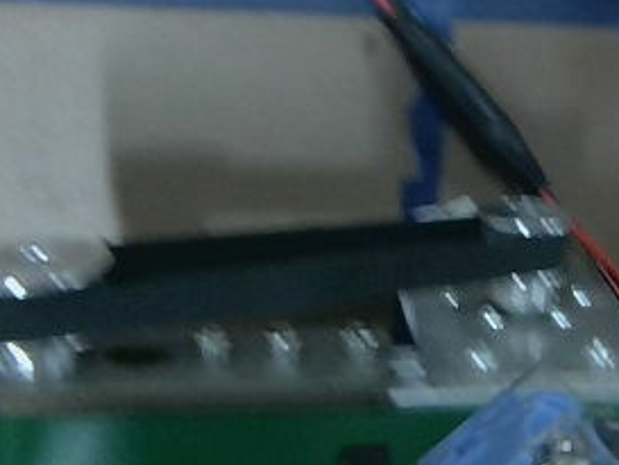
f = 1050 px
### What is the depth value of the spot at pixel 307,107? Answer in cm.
I'd say 27.0 centimeters.

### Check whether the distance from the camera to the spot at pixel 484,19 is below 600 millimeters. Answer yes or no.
Yes

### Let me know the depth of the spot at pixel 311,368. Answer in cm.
The spot at pixel 311,368 sits about 23.0 centimeters away.

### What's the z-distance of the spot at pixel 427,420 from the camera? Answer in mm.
Roughly 225 millimeters.

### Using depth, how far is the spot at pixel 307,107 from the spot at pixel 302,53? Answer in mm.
The distance is about 14 millimeters.

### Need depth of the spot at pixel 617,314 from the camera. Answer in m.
0.235 meters.

